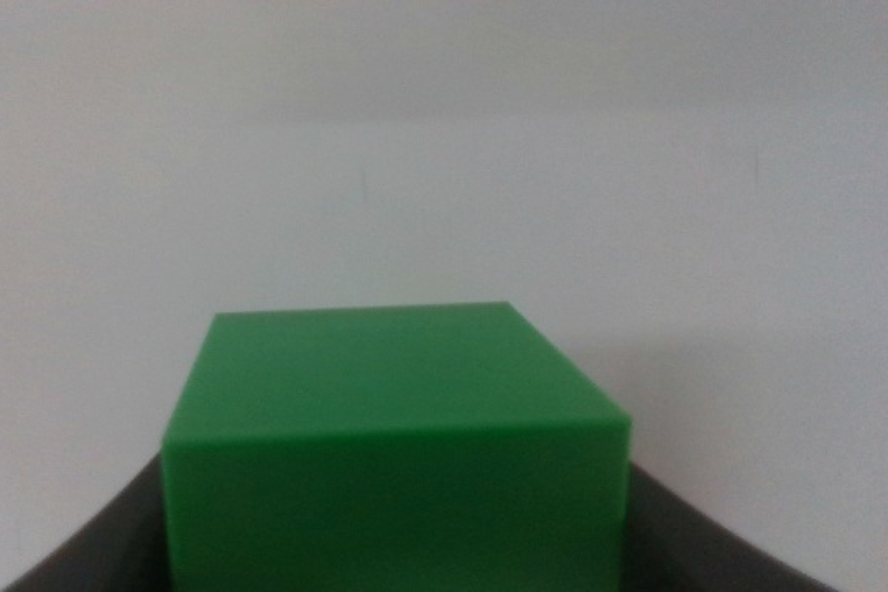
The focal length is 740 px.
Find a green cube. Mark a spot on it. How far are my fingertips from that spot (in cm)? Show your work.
Where the fingertips would meet: pixel (393, 478), depth ≈ 11.9 cm
Green cube: pixel (397, 443), depth ≈ 8.6 cm
Ahead = object depth - fingertip depth = 8.6 - 11.9 = -3.3 cm
Right of the fingertips ≈ -0.1 cm
Down from the fingertips ≈ -1.2 cm
Distance = √(ahead² + right² + down²) = √((-3.3)² + (-0.1)² + (-1.2)²) = 3.5 cm
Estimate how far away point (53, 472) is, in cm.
20.5
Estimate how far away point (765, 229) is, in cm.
20.7
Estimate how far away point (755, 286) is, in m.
0.209
